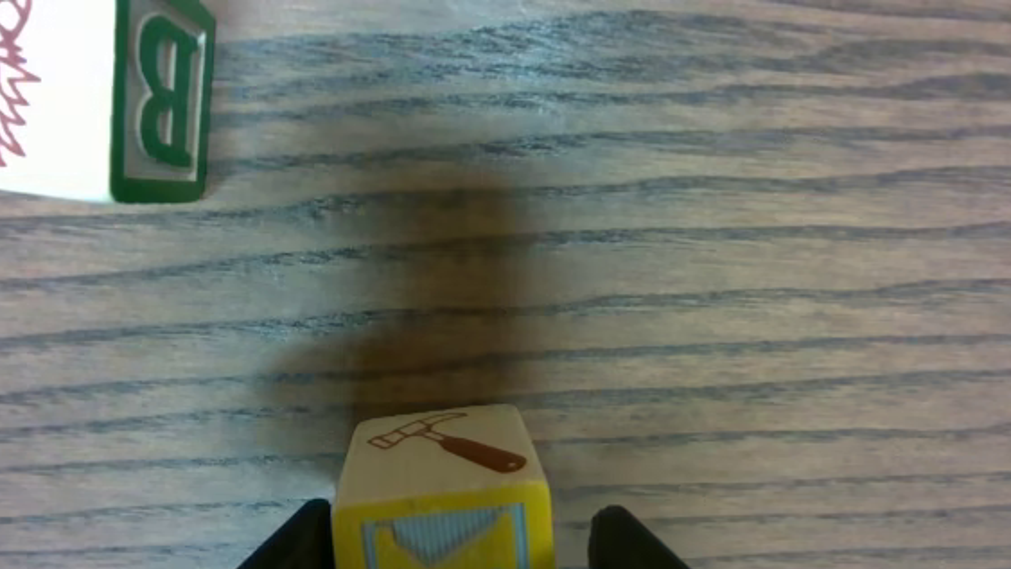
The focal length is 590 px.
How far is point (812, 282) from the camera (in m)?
0.108
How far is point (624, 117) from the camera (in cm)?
9.9
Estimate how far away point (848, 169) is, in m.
0.104
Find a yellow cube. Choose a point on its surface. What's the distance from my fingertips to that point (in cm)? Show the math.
Where the fingertips would meet: pixel (479, 534), depth ≈ 9.5 cm
Yellow cube: pixel (440, 521), depth ≈ 7.8 cm
Ahead = object depth − fingertip depth = 7.8 − 9.5 = -1.7 cm
Right of the fingertips ≈ -0.5 cm
Down from the fingertips ≈ -0.8 cm
Total distance = √(ahead² + right² + down²) = √((-1.7)² + (-0.5)² + (-0.8)²) = 1.9 cm
